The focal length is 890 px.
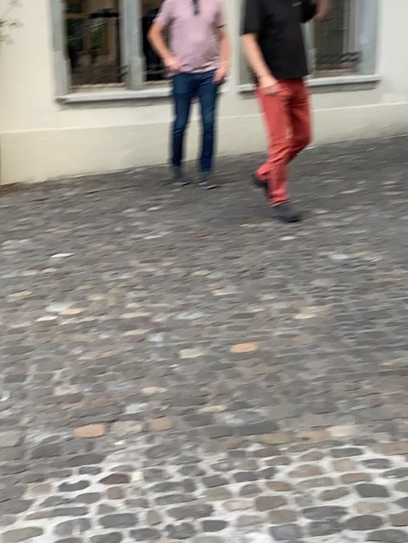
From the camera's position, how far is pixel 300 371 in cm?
374

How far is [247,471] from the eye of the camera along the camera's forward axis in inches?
116

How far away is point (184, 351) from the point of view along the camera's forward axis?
4011 mm

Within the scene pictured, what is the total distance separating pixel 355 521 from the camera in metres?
2.64

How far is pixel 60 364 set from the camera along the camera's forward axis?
392 cm

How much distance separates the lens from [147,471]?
9.78 feet

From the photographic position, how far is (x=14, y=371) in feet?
12.6

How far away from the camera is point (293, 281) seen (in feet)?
16.0

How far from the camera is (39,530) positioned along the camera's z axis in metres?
2.66
